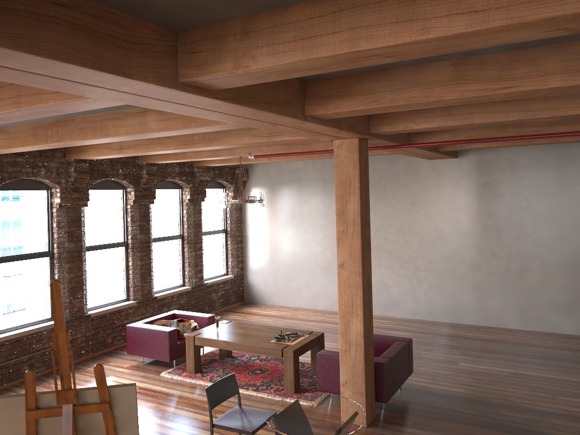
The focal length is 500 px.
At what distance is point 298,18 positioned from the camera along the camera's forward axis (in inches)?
91.8

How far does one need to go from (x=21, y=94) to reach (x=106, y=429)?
2.22m

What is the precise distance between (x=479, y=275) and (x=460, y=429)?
4.39m

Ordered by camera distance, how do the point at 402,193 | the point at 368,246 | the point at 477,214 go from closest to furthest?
1. the point at 368,246
2. the point at 477,214
3. the point at 402,193

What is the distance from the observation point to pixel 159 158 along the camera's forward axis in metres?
8.67

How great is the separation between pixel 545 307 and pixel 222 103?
25.4 feet

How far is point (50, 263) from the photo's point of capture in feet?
24.9

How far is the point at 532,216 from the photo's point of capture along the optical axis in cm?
874

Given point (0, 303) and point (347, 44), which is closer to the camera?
point (347, 44)

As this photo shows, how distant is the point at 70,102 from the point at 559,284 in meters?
8.31

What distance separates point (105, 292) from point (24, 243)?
169 centimetres

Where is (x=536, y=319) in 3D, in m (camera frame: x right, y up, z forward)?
(4.29, -2.18, 8.73)

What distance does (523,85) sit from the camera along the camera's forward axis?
3203 millimetres

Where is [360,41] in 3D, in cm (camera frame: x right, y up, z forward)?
(31, 67, 219)

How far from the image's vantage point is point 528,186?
28.8ft

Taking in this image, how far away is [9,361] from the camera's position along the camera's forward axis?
6.82 metres

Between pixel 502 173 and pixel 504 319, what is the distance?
8.58ft

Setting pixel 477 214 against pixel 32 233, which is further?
pixel 477 214

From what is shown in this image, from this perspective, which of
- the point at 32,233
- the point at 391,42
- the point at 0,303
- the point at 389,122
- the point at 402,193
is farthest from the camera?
the point at 402,193

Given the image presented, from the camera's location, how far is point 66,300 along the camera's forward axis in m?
7.66

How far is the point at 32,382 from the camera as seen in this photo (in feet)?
7.93

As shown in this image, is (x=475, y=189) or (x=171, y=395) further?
(x=475, y=189)

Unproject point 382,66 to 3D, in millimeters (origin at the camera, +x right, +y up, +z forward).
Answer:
(655, 904, 3552)
